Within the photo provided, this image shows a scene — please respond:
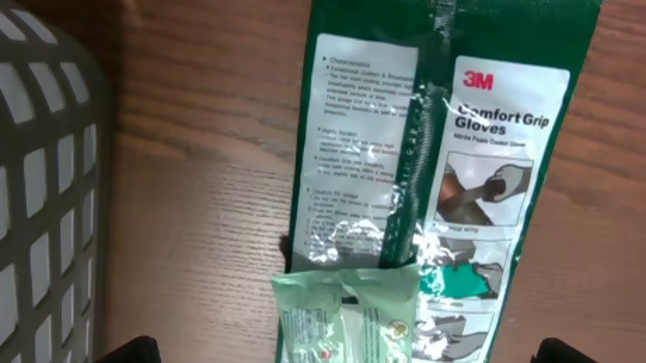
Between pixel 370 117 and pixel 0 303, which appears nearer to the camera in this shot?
pixel 0 303

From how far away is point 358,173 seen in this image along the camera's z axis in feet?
0.806

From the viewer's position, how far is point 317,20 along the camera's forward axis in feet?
0.748

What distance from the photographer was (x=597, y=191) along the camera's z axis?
0.837ft

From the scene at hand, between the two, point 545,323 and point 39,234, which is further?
point 545,323

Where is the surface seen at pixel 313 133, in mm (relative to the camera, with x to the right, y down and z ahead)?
(-5, -25, 242)

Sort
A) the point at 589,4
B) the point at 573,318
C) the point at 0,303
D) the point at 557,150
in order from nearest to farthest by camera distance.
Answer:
the point at 0,303 → the point at 589,4 → the point at 557,150 → the point at 573,318

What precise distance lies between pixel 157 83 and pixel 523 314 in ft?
0.845

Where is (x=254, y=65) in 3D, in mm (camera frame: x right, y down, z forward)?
(-35, -60, 240)

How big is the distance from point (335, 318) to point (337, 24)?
15.5 centimetres

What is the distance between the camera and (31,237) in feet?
0.526

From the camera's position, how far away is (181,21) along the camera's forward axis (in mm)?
235

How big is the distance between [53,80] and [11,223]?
5.8 centimetres

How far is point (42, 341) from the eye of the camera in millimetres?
180

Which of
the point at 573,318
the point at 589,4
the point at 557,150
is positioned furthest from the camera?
the point at 573,318

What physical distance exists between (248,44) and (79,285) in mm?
142

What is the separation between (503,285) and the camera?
0.864 ft

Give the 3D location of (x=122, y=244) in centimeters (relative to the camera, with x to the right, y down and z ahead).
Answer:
(-12.0, 3.8, 27.5)

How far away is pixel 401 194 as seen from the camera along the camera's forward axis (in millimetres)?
246

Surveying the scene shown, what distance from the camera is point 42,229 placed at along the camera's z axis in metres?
0.167

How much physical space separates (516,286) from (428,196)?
9.2 centimetres

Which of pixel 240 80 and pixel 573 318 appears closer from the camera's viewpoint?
pixel 240 80

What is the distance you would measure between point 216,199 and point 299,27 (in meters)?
0.105
